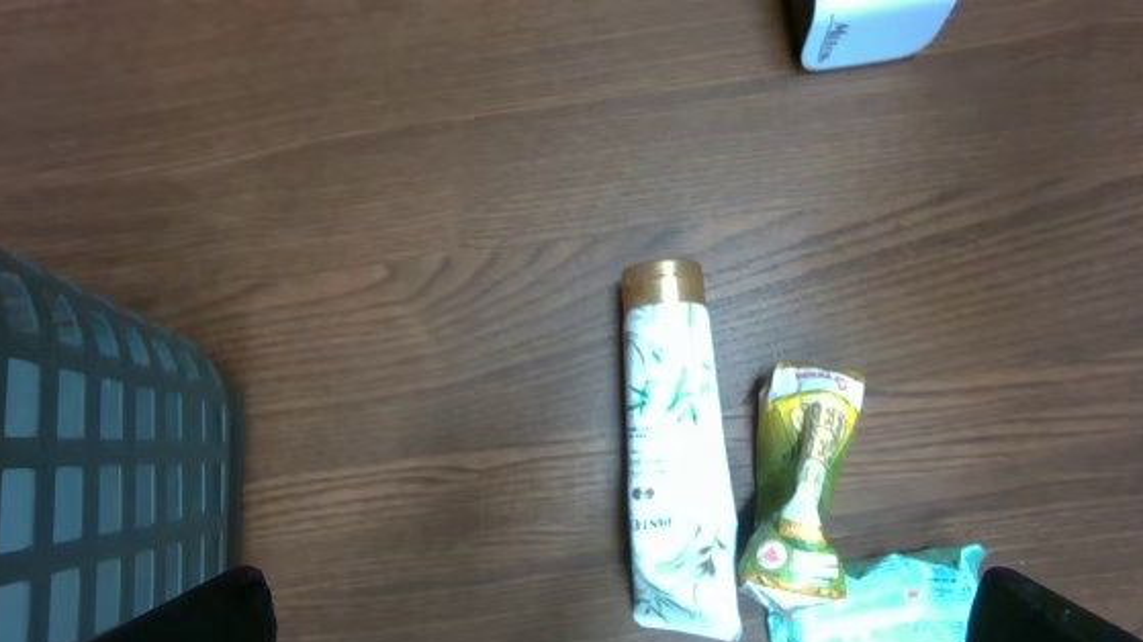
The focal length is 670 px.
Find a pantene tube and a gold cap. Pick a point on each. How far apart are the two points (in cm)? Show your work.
Pantene tube: pixel (679, 489), depth ≈ 35.9 cm
Gold cap: pixel (667, 279), depth ≈ 37.6 cm
Offset across the image ≈ 11.6 cm
Depth offset = 37.6 - 35.9 = 1.7 cm
Distance = sqrt(offset across the image^2 + depth offset^2) = sqrt(11.6^2 + 1.7^2) = 11.7 cm
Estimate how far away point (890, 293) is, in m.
0.422
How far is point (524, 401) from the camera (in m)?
0.409
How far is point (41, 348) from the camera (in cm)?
22.6
